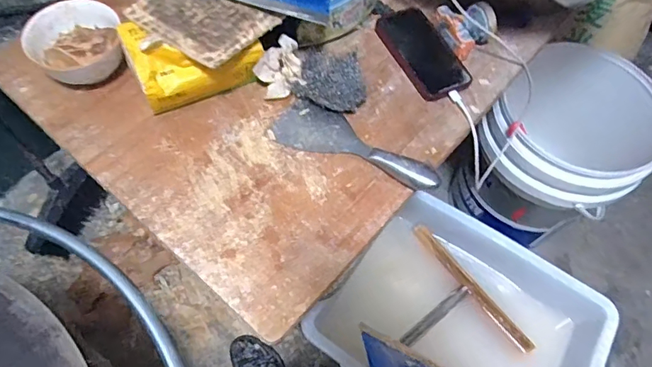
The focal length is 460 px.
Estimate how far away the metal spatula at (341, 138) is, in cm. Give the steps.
Endpoints: (270, 126), (441, 182)
True size ~ 22.3 cm
Size in the image = sqrt((441 - 270)**2 + (182 - 126)**2) = 180 px
Distance = focal length * true size / size in the image = 460 * 22.3 / 180 = 57.0 cm
